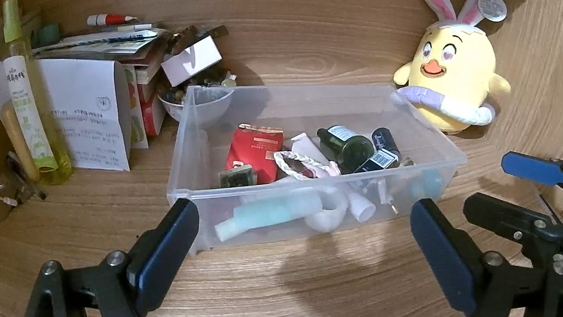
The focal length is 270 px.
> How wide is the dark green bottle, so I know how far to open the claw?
3.9 centimeters
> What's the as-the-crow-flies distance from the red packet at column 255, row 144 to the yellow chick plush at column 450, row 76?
28.3 centimeters
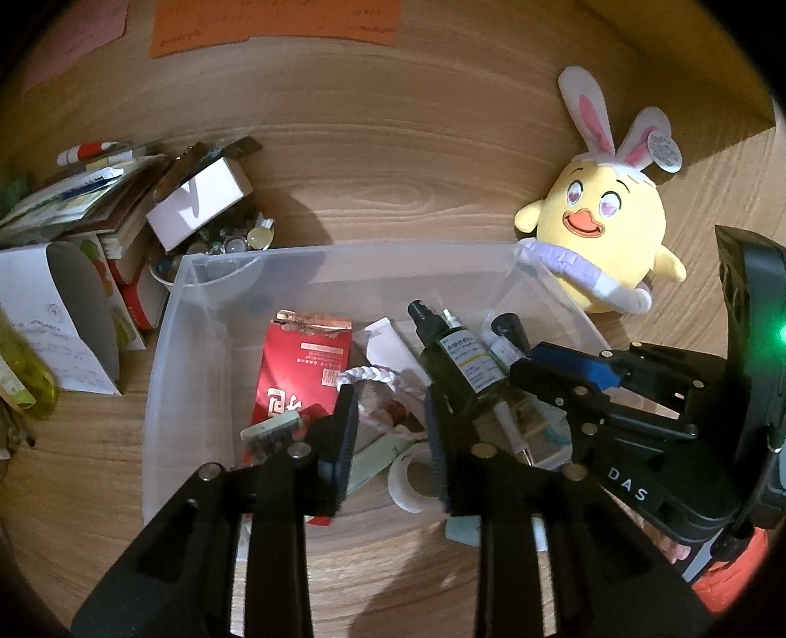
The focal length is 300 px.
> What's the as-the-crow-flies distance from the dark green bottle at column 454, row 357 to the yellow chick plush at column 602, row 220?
20.8 centimeters
